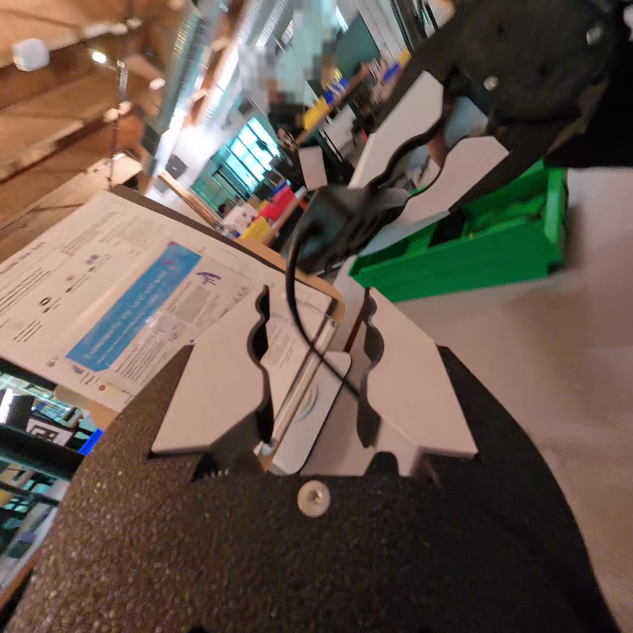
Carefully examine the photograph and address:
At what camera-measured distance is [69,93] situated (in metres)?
3.430

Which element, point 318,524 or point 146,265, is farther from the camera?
point 146,265

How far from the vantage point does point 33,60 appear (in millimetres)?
2353

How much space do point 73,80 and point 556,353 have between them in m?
5.597

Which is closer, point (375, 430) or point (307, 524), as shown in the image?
point (307, 524)

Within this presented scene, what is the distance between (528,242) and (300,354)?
12.50 inches

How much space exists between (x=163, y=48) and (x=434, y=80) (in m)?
6.060

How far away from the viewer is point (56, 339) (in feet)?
1.100

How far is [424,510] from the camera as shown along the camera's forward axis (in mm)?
49

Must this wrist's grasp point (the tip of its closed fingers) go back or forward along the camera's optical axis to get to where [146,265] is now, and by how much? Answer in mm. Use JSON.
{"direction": "forward", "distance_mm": 248}

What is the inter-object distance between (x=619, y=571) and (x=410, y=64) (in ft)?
1.152

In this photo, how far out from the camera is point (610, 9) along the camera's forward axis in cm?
12.3

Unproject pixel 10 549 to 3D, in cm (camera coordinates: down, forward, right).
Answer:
(94.3, 107.7, -124.3)

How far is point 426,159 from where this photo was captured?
904 millimetres

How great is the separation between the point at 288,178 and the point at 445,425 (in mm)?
4539

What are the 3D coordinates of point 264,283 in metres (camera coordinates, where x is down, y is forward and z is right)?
(-0.054, 0.436, -0.086)

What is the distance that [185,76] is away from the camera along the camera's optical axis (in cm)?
366.2

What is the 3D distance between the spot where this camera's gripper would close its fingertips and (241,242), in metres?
0.350

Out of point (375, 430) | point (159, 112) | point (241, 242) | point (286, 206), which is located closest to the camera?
point (375, 430)

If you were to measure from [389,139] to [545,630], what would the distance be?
0.682 ft

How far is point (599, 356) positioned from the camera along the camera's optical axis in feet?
0.835

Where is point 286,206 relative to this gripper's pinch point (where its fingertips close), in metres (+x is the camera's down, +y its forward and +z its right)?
(-0.894, 2.047, -0.247)

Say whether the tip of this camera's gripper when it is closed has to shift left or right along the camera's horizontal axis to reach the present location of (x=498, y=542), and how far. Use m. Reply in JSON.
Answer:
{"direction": "right", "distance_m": 0.031}

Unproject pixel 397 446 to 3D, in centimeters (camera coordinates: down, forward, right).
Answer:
(3.2, 6.6, 2.0)

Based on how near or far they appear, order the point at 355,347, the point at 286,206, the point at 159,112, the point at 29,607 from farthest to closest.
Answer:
the point at 159,112 > the point at 286,206 > the point at 355,347 > the point at 29,607

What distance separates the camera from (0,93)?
2.859 m
